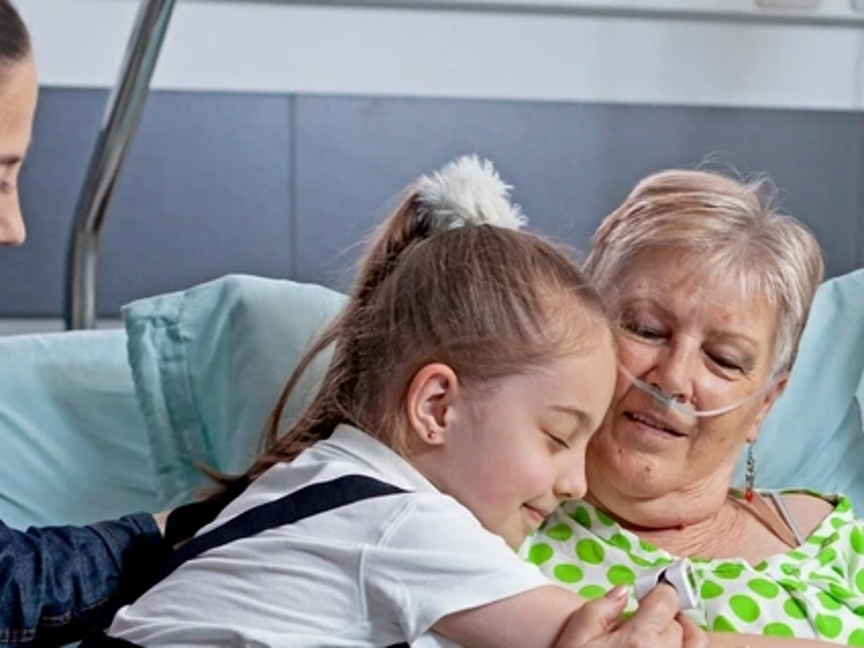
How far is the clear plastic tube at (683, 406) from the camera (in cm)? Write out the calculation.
Edges: (619, 372), (771, 390)
Real size ≈ 14.6 cm
Size in pixels = √((771 − 619)² + (390 − 372)²) = 153 px
Focal length ≈ 1930 px
Distance from the camera = focal length × real size ÷ size in pixels = 1930 × 14.6 ÷ 153 = 184.2 cm
